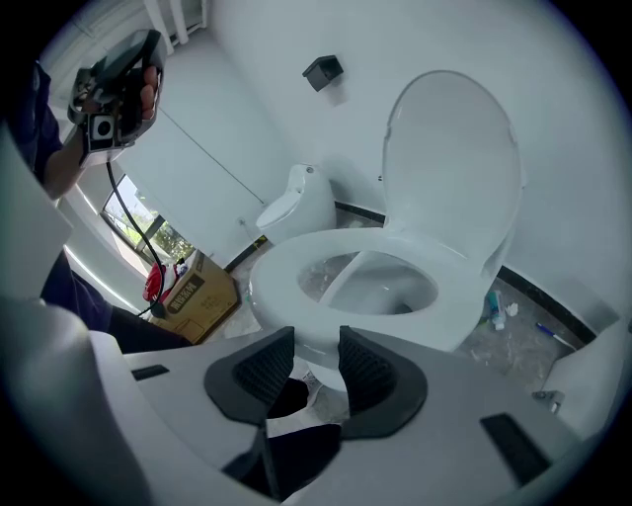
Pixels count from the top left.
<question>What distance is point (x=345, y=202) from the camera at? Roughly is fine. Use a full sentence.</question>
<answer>The distance from the camera to point (x=345, y=202) comes out to 1.4 m.</answer>
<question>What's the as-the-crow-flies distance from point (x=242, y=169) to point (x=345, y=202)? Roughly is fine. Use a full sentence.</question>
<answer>The estimated distance from point (x=345, y=202) to point (x=242, y=169) is 1.1 m.</answer>
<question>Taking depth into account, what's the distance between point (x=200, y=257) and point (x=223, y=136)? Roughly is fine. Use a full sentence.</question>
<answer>The direct distance between point (x=200, y=257) and point (x=223, y=136) works out to 1.2 m.</answer>
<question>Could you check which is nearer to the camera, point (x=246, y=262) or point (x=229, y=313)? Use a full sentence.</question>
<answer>Between point (x=229, y=313) and point (x=246, y=262), the nearer to the camera turns out to be point (x=229, y=313).</answer>
